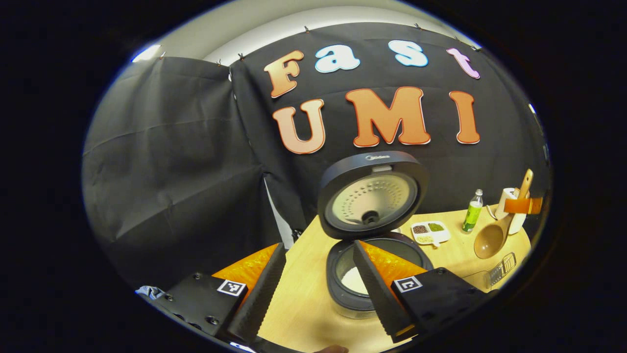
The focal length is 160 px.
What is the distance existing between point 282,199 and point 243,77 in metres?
1.106

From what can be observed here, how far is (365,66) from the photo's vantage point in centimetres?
54.2

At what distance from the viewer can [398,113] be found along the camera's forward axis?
55.6cm

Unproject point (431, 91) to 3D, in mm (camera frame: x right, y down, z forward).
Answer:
(513, -429, 433)

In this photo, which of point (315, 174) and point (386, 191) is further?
point (315, 174)

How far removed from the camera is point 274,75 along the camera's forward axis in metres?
0.767

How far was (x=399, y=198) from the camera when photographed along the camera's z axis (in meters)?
0.299

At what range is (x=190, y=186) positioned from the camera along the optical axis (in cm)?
56.6

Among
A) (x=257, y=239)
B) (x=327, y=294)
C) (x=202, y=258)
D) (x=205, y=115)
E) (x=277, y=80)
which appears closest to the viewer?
(x=327, y=294)

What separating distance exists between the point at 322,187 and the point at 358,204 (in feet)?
0.332

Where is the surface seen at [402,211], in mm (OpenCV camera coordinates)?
(207, 88, 318)

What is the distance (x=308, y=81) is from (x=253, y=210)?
954 mm

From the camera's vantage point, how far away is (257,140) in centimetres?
98.7

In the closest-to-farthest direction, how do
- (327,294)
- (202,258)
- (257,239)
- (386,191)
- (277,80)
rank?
(386,191)
(327,294)
(202,258)
(277,80)
(257,239)

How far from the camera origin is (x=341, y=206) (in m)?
0.315

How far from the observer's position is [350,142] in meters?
0.722

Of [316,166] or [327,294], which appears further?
[316,166]

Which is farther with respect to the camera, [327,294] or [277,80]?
[277,80]

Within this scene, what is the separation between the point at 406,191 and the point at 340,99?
23.88 inches

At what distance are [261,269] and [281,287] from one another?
0.461m

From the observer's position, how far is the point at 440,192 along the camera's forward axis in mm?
550

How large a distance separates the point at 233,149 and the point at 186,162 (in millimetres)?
342

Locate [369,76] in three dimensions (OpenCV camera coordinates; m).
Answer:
(0.259, -0.545, 0.553)
